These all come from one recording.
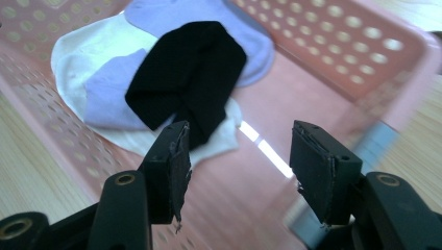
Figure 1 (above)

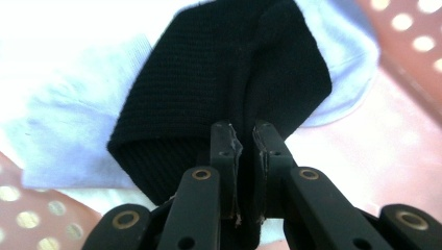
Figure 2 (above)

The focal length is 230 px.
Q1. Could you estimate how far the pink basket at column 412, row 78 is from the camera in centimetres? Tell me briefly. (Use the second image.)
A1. 12.6 cm from the camera.

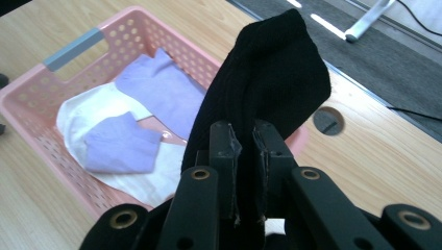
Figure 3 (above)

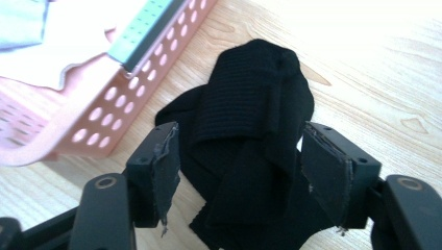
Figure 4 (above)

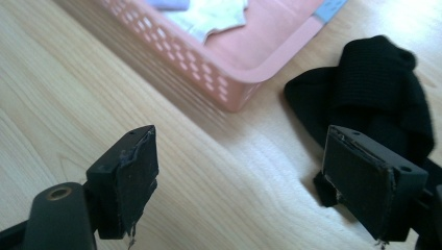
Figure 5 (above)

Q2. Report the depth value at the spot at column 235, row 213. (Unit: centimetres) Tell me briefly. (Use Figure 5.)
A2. Roughly 18.5 cm.

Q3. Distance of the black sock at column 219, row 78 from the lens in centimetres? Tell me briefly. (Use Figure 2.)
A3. Estimated at 9.8 cm.

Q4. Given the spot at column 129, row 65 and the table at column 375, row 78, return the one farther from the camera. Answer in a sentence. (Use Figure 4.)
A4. I think the table at column 375, row 78.

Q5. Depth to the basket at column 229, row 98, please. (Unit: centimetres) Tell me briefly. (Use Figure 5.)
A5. Maybe 17.7 cm.

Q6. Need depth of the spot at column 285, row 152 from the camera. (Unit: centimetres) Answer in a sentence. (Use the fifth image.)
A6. The depth is 19.8 cm.

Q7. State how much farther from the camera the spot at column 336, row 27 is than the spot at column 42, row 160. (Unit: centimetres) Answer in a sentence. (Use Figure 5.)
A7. That's about 3.8 cm.

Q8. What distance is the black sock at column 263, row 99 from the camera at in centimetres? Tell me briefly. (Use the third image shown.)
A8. Approximately 9.7 cm.

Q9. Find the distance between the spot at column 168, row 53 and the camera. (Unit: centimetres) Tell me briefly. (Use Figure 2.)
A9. Maybe 9.7 cm.

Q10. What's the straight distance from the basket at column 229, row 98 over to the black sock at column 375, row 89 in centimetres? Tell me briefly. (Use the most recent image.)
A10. Roughly 11.2 cm in a straight line.

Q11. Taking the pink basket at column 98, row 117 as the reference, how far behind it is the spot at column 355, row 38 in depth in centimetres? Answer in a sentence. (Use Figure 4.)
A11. Depth difference is 6.3 cm.

